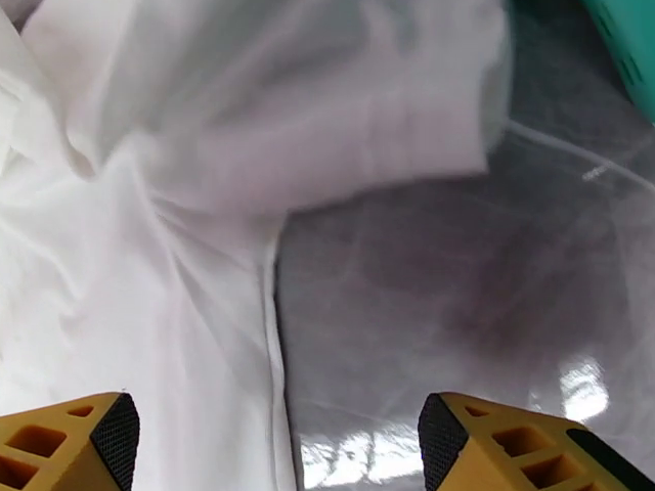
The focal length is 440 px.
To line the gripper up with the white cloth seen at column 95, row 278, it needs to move 75 mm left.
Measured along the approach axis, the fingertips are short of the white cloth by 71 mm.
